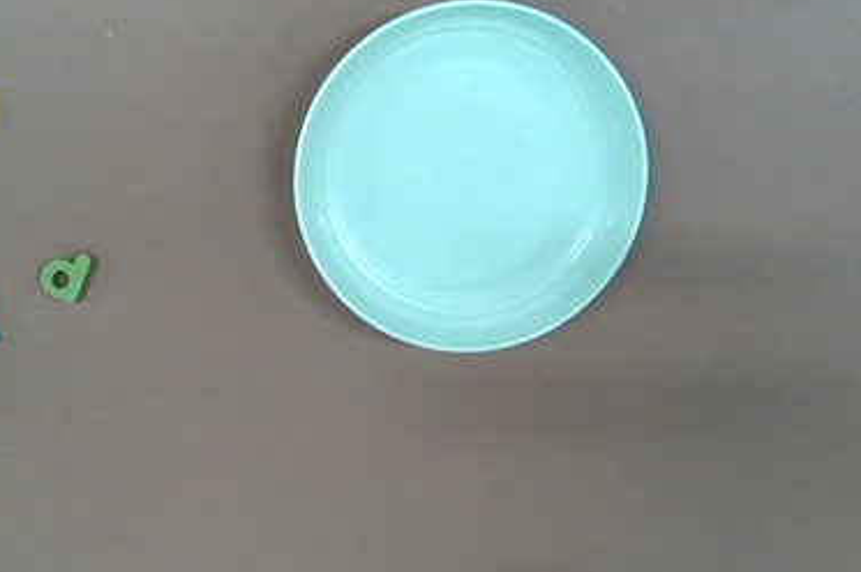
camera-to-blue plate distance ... 20 in
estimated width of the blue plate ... 8 in
